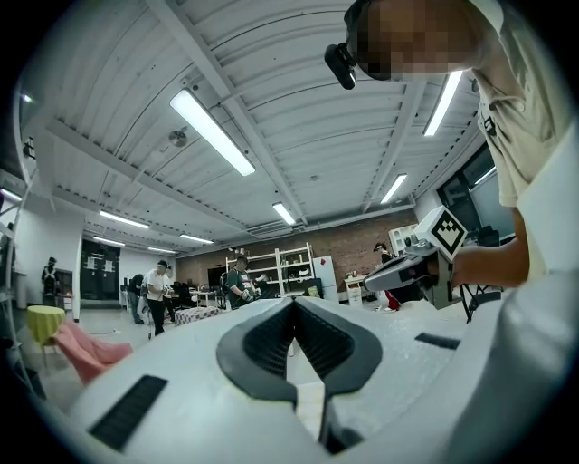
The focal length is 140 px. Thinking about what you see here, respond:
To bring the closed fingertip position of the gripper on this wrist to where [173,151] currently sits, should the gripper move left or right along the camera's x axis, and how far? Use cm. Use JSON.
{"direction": "left", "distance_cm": 163.0}

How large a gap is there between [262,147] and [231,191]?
4.634 feet

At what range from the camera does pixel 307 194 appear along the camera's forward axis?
3.09m

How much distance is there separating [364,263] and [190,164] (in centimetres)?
486.4

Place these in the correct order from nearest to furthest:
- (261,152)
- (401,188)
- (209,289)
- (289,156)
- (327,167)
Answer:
(261,152)
(289,156)
(327,167)
(401,188)
(209,289)

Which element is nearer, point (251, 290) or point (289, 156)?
point (289, 156)

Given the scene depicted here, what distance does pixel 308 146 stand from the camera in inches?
70.87

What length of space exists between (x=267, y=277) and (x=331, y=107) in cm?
444.5

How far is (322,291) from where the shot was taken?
3.48 metres

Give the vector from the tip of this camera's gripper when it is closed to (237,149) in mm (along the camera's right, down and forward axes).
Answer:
(-574, -925, 1170)

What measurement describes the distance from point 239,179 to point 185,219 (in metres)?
2.33

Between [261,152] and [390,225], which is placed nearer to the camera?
[261,152]

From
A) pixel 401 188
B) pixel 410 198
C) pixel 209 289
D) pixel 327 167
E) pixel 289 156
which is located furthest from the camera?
pixel 209 289

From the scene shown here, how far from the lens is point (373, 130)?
153.0 cm

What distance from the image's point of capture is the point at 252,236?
16.172ft

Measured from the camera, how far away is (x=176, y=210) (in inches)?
108.41

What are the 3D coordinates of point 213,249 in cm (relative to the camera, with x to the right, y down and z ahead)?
(-294.1, 73.0, 475.9)

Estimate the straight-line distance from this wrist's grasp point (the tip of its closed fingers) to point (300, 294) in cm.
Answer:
407.3

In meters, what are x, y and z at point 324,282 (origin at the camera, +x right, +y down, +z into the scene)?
(0.955, 1.463, 3.651)

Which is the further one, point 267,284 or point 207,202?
point 267,284

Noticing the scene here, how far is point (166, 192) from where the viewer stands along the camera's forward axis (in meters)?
1.89

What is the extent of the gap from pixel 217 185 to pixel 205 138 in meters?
1.37

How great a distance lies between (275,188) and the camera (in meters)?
2.75

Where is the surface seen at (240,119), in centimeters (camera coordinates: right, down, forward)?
(-50.0, -110.9, 109.1)

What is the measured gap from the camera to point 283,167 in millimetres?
2155

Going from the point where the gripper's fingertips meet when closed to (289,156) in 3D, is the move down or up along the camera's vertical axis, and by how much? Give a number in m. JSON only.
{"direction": "up", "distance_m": 1.195}

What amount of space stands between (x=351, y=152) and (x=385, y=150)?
0.68 meters
